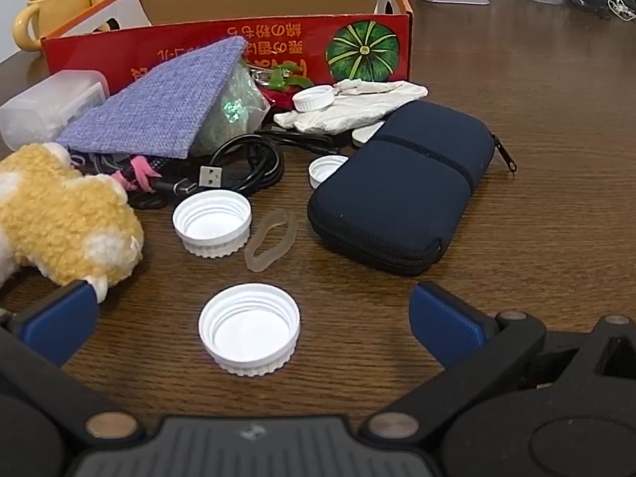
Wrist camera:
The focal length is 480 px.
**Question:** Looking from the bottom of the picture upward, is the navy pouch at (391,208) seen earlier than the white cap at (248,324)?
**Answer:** No.

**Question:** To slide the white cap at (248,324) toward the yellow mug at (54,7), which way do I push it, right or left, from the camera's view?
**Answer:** Left.

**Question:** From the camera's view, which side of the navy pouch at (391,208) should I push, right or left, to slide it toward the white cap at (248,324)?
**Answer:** Right.

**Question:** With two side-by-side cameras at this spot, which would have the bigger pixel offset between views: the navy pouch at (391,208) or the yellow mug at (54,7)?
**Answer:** The navy pouch.

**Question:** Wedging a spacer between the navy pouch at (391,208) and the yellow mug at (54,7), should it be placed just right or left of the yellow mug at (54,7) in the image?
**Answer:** Right.

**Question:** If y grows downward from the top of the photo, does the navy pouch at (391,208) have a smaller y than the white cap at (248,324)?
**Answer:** Yes.

